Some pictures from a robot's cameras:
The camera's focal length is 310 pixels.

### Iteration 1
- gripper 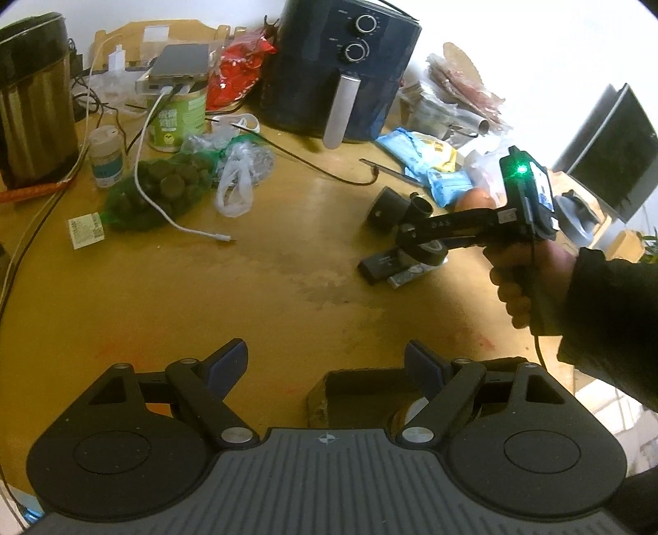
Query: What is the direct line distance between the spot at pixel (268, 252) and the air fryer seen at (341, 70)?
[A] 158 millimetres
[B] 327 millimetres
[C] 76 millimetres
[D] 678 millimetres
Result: B
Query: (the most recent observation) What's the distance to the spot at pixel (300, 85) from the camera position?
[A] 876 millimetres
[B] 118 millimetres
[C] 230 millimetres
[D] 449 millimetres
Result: D
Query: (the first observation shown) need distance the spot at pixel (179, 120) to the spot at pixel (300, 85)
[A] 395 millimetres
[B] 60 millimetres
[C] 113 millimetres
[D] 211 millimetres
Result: D

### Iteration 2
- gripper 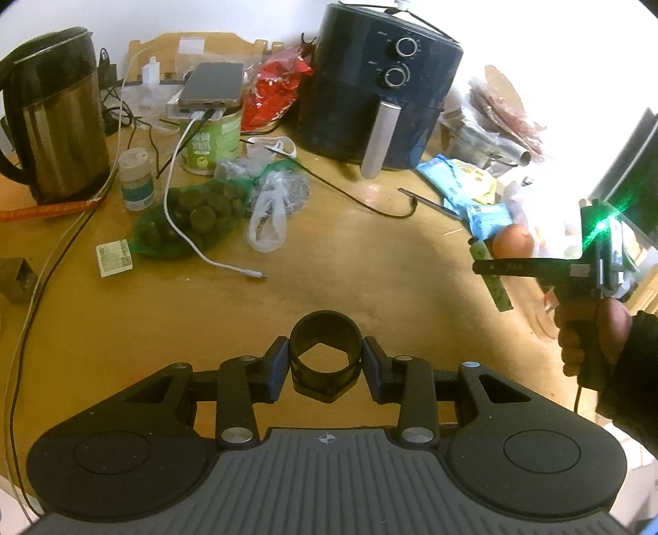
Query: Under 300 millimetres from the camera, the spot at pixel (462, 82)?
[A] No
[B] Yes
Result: A
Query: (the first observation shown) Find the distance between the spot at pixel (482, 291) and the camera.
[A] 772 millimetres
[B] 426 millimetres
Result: B
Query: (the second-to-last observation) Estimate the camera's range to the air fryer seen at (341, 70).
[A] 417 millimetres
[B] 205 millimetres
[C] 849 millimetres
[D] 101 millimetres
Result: A
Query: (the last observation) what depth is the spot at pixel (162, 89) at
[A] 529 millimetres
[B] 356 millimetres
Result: A
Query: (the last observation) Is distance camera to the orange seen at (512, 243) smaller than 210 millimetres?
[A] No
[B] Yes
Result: A
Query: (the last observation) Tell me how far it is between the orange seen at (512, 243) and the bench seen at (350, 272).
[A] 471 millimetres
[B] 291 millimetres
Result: B
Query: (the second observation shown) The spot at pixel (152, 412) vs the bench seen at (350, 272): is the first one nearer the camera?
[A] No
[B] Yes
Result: B
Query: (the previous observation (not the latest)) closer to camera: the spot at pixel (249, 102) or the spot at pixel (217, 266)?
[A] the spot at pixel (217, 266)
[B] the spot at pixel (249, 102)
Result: A
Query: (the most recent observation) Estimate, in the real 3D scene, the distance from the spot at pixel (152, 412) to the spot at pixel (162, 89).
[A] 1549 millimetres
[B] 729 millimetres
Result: B
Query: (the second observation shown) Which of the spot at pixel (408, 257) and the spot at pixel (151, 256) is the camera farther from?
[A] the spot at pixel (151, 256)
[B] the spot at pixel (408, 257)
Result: B
